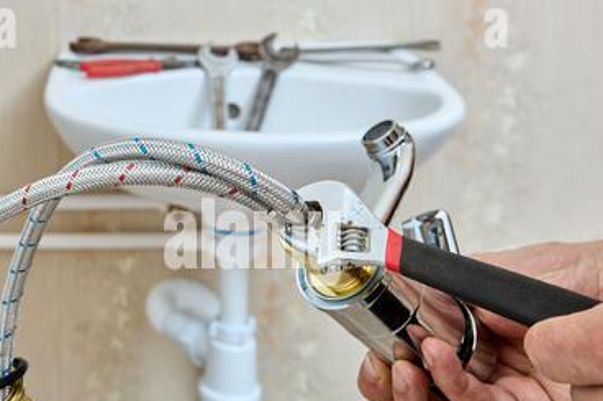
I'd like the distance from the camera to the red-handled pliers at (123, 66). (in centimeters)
The range from the camera to the red-handled pliers at (123, 66) is 149.5 cm.
